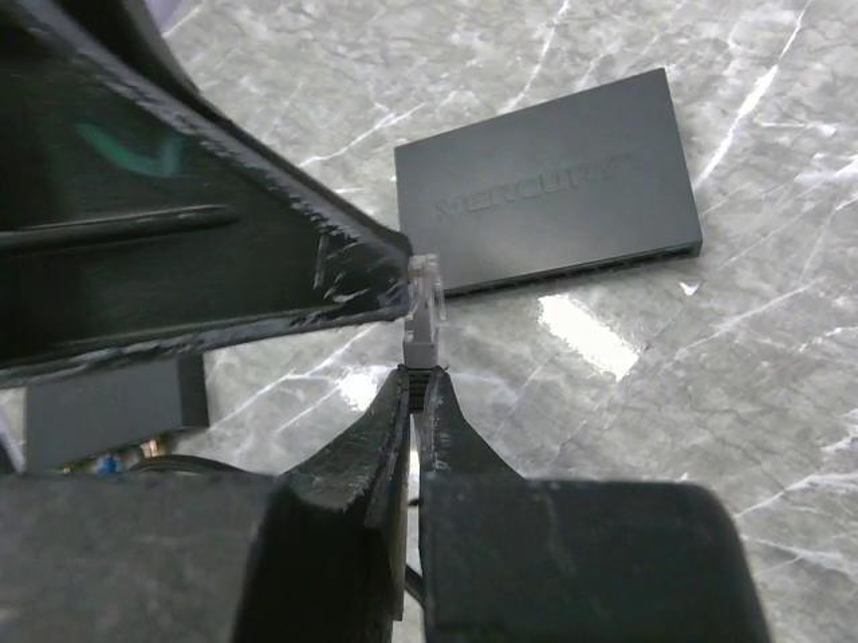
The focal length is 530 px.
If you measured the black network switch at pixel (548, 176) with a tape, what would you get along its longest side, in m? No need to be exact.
0.16 meters

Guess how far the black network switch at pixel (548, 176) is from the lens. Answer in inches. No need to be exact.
11 inches

